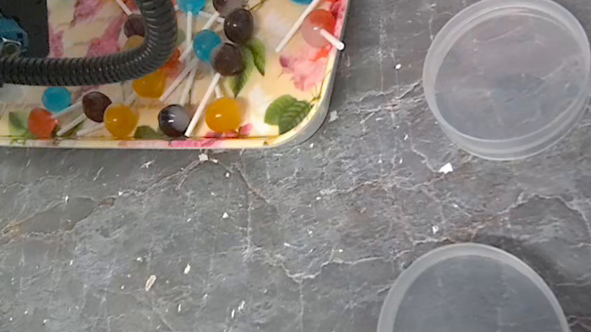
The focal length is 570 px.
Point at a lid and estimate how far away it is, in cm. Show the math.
Location: (512, 57)
Opposite edges: (465, 9), (555, 141)
Size in the image = √((555 − 465)² + (141 − 9)²) = 160 px
Real size ≈ 5.8 cm
Depth = focal length × real size ÷ size in the image = 570 × 5.8 ÷ 160 = 20.7 cm
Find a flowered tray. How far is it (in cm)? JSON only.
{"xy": [282, 89], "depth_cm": 24.6}
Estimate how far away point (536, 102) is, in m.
0.189
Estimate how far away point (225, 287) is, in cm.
22.2
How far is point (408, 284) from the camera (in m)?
0.183
